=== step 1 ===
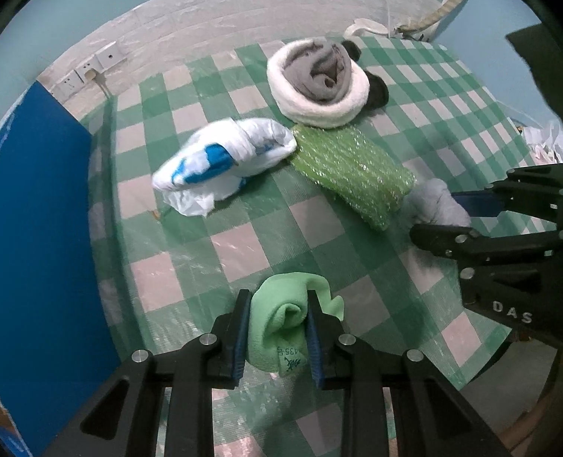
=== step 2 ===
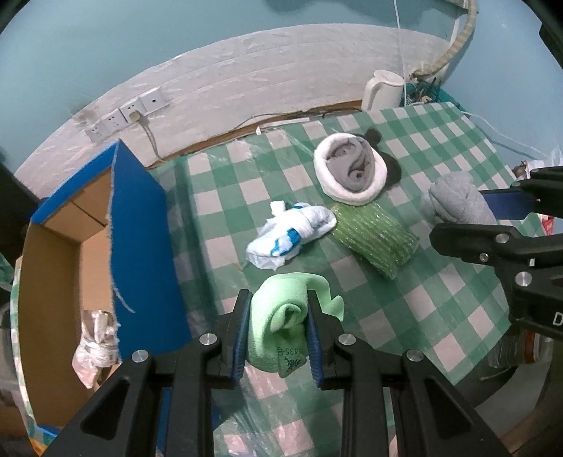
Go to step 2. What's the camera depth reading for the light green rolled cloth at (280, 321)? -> 89 millimetres
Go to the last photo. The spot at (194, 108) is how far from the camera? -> 699 millimetres
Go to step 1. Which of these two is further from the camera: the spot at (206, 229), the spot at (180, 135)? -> the spot at (180, 135)
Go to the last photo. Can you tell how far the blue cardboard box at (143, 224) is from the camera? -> 196 millimetres
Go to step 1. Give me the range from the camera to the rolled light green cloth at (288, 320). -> 96 millimetres
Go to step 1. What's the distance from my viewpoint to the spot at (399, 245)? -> 160 millimetres
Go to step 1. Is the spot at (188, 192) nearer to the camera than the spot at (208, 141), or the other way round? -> the spot at (208, 141)
